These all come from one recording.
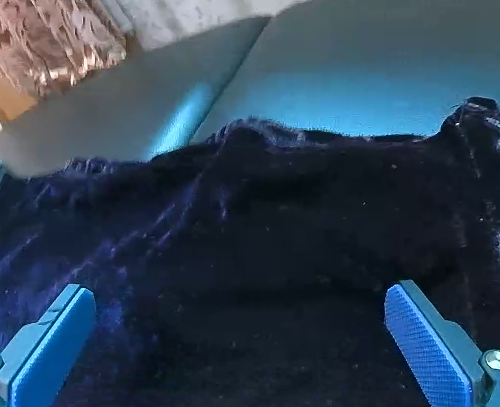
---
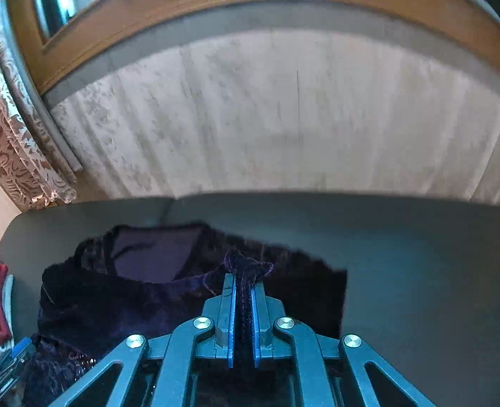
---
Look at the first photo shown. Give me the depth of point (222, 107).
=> Maybe 29.2 cm.
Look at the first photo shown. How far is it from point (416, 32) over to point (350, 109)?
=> About 11.4 cm.
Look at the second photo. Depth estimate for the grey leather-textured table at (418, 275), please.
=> Close to 22.3 cm.
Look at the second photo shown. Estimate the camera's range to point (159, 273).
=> It's 22.8 cm away.
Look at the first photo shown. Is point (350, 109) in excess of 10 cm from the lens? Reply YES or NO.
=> YES
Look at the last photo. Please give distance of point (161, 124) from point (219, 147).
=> Looks like 13.9 cm.
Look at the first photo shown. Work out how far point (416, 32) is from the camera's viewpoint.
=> Looks like 24.8 cm.
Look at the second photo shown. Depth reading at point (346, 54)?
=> Point (346, 54) sits about 24.2 cm away.
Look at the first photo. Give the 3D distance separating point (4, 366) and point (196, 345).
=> Estimated: 8.8 cm.
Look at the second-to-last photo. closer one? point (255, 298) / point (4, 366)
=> Point (4, 366), it seems.
